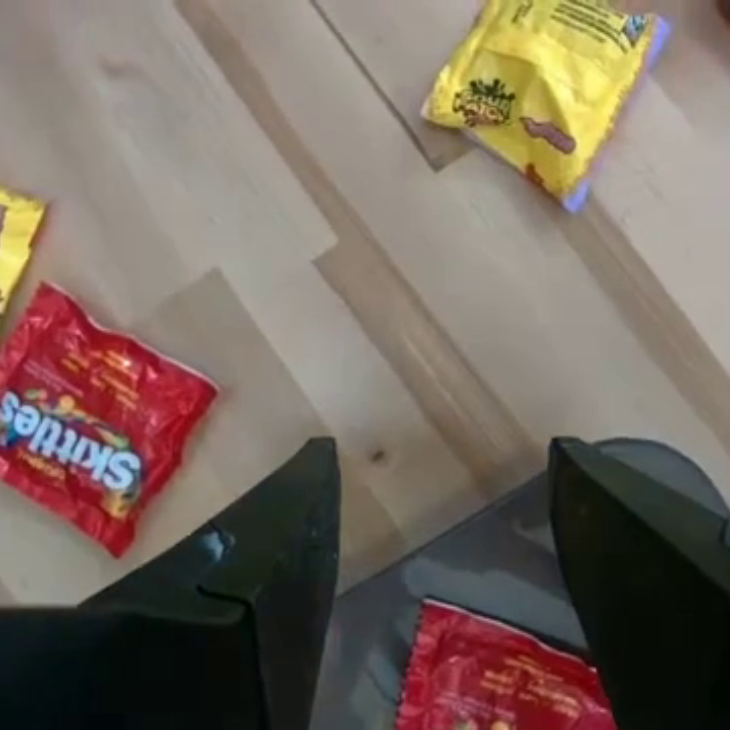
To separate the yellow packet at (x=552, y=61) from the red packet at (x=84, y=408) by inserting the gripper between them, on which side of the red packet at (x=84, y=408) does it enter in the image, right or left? Right
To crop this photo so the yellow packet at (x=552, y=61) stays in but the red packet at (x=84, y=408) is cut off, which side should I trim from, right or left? Left
